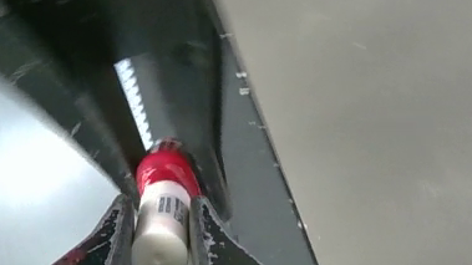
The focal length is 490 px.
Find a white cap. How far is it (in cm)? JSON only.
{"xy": [161, 232], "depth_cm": 11.6}
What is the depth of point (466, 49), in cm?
37.3
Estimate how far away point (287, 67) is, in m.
0.444
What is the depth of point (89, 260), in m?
0.095
